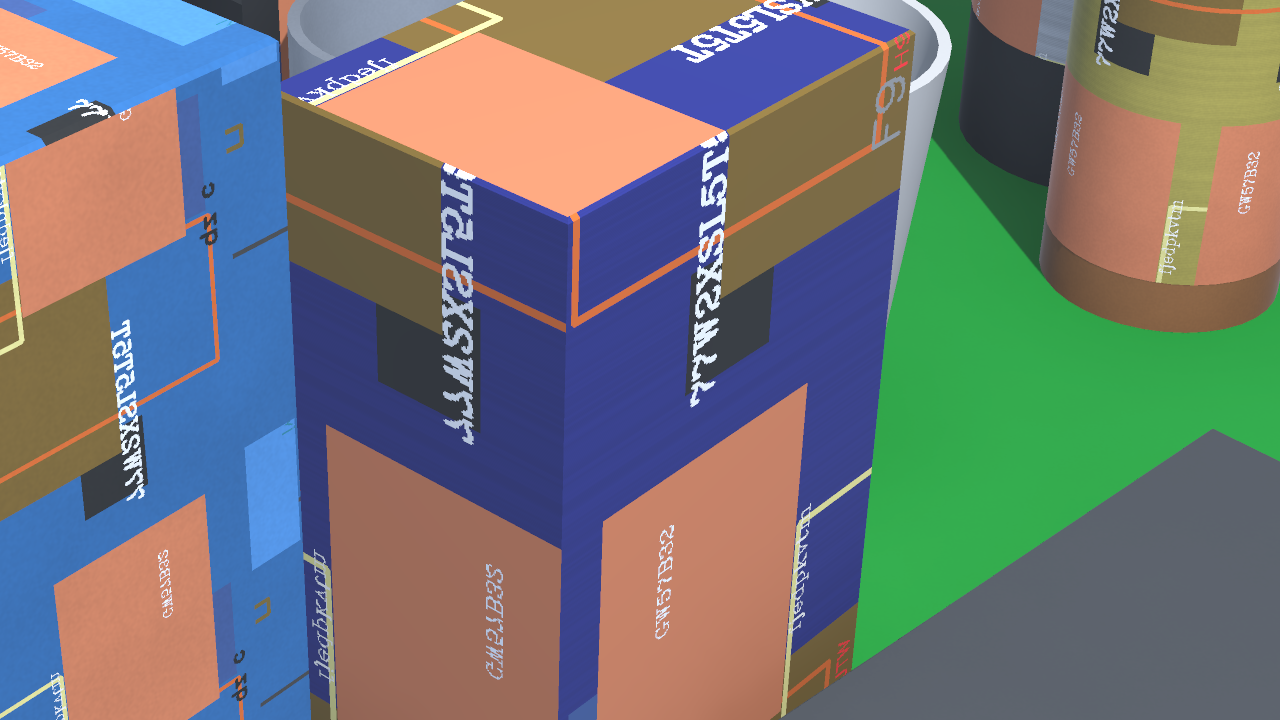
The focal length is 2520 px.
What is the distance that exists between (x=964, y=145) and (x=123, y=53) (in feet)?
1.56

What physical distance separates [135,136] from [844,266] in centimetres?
19.5

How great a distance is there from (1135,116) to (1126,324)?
2.43 inches

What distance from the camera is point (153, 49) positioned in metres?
0.33

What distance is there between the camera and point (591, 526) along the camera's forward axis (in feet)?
1.46

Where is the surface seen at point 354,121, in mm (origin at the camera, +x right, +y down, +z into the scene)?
(-49, -41, 432)

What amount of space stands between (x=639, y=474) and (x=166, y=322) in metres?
0.14

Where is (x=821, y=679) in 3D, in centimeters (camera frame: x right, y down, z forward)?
(3.9, 6.9, 54.3)

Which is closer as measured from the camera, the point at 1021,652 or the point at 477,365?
the point at 477,365

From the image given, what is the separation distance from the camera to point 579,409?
16.86 inches

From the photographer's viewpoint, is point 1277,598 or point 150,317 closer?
point 150,317

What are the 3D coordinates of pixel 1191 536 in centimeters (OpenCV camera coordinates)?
(12.3, 3.9, 56.3)

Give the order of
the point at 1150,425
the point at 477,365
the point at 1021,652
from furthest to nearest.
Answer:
the point at 1150,425, the point at 1021,652, the point at 477,365

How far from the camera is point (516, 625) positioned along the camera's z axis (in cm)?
45.8

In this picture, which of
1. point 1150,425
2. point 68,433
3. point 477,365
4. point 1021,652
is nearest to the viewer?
point 68,433

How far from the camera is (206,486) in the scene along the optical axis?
353 millimetres

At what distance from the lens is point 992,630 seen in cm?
53.2

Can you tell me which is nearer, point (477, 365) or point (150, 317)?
point (150, 317)

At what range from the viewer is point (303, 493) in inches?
19.09

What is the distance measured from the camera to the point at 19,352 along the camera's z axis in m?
0.31

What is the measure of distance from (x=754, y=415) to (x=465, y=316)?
7.1 centimetres

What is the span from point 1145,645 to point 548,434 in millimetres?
164

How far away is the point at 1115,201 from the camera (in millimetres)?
669
